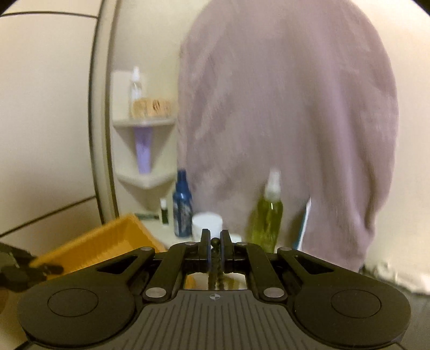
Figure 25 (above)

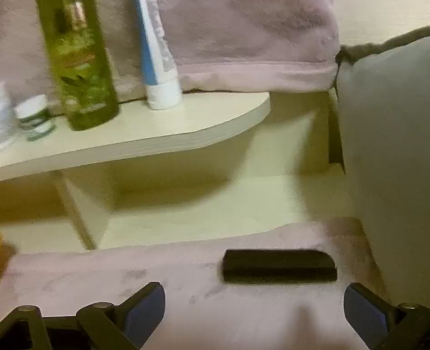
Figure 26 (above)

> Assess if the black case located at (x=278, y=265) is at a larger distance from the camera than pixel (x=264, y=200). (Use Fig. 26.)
No
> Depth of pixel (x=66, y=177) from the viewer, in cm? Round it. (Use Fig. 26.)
Approx. 26 cm
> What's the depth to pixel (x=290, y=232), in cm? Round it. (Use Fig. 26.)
Approx. 26 cm
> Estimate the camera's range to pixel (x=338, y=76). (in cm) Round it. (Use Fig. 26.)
Approx. 26 cm
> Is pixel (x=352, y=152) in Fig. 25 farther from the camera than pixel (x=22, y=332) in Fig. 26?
Yes
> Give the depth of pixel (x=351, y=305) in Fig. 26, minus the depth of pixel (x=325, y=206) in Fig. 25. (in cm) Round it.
-19 cm
